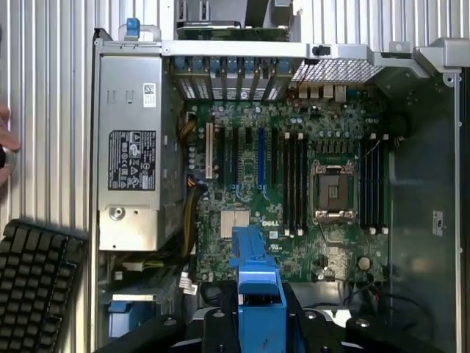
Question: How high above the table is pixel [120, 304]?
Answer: Relative to the table, the height of pixel [120, 304] is 6.0 inches.

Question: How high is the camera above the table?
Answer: The lens's height over the table is 18.4 inches.

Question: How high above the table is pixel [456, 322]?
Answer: Pixel [456, 322] is 5.7 inches above the table.

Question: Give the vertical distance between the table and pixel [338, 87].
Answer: Measured up from the table, pixel [338, 87] is at 1.1 inches.

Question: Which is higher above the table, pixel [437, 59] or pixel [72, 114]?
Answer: Of pixel [437, 59] and pixel [72, 114], pixel [437, 59] is higher.

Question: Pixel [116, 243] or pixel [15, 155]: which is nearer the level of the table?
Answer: The one that's lower is pixel [15, 155].

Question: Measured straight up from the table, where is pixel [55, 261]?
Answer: Measured up from the table, pixel [55, 261] is at 1.3 inches.

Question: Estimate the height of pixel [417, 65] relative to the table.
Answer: Relative to the table, the height of pixel [417, 65] is 5.2 inches.

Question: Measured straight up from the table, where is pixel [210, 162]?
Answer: Pixel [210, 162] is 0.8 inches above the table.

